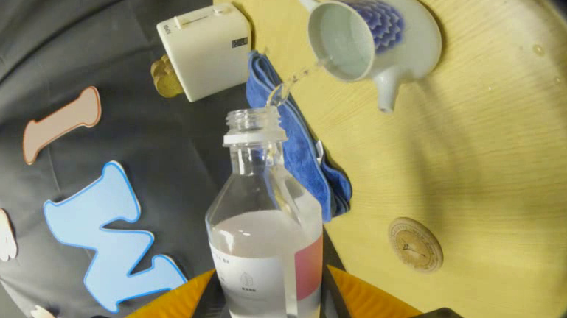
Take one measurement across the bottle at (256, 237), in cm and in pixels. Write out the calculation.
Actual span ≈ 5.0 cm
Opposite edges: (210, 244), (322, 228)
Span in the image = √((322 − 210)² + (244 − 228)²) = 113 px
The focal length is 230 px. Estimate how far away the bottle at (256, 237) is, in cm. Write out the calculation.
Distance from the camera = focal length × actual span ÷ span in the image = 230 × 5.0 ÷ 113 = 10.2 cm
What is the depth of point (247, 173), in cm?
10.4
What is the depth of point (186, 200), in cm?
47.5
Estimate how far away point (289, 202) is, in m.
0.10
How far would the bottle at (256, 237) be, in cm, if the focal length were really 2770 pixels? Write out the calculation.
Distance from the camera = focal length × actual span ÷ span in the image = 2770 × 5.0 ÷ 113 = 122.6 cm
